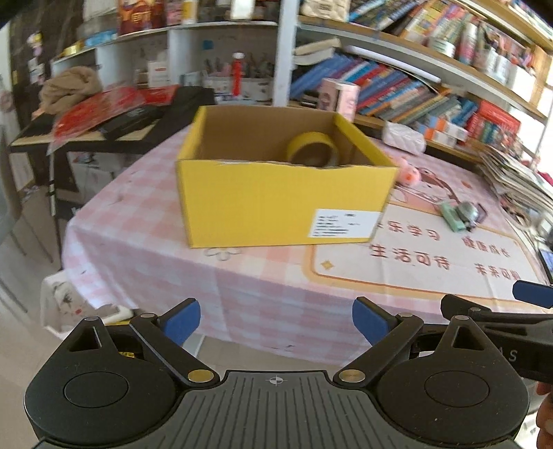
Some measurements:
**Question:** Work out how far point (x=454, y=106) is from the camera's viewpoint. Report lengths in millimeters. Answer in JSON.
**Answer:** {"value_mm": 616}

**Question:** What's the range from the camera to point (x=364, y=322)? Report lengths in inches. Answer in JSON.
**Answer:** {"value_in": 4.7}

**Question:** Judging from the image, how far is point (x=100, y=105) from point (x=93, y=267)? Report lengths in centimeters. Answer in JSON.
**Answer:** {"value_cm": 61.9}

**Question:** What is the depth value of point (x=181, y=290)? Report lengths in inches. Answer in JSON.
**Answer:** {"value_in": 12.9}

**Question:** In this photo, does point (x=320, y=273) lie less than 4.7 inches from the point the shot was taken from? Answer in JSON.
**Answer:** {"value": false}

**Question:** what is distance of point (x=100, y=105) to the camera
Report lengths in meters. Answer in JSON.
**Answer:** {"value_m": 0.625}

